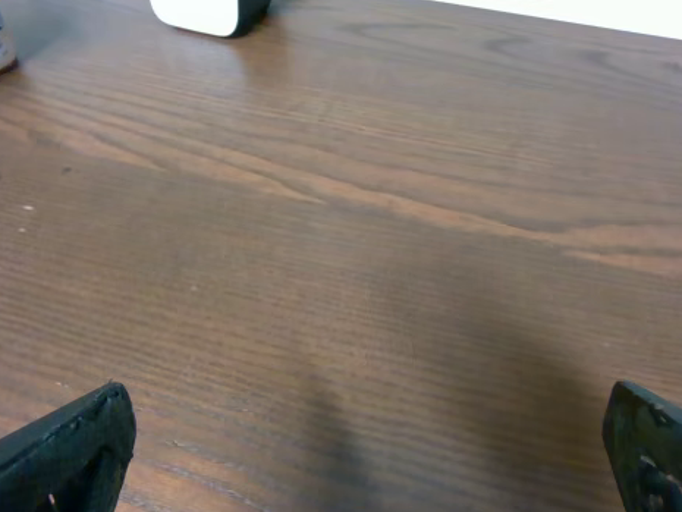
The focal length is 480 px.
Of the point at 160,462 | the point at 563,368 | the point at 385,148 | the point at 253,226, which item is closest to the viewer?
the point at 160,462

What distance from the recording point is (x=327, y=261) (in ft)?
0.84

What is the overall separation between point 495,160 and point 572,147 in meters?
0.06

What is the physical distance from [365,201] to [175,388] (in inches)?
5.83

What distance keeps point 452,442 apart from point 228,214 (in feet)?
0.56

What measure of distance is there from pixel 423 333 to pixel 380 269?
0.04m

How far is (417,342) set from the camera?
22.3cm

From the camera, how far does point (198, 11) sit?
1.389ft

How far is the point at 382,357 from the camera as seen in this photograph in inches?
8.56

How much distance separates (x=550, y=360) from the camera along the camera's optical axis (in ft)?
0.71

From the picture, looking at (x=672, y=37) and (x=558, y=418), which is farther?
(x=672, y=37)

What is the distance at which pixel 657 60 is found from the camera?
430mm

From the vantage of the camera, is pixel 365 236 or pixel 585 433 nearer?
pixel 585 433

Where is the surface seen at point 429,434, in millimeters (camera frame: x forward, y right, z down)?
(194, 36, 73)

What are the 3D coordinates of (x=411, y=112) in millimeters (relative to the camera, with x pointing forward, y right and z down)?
(355, 53, -108)

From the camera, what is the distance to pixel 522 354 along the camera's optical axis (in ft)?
0.72

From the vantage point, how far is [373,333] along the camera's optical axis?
0.23m

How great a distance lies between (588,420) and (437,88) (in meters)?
0.28

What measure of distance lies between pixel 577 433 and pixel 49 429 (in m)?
0.19

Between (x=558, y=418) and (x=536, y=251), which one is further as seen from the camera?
(x=536, y=251)

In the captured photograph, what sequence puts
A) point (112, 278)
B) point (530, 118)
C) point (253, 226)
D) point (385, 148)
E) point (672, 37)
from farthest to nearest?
point (672, 37) > point (530, 118) > point (385, 148) > point (253, 226) > point (112, 278)

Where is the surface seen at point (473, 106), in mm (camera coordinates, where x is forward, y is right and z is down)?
(364, 103, -116)

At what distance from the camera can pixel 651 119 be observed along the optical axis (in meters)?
0.36
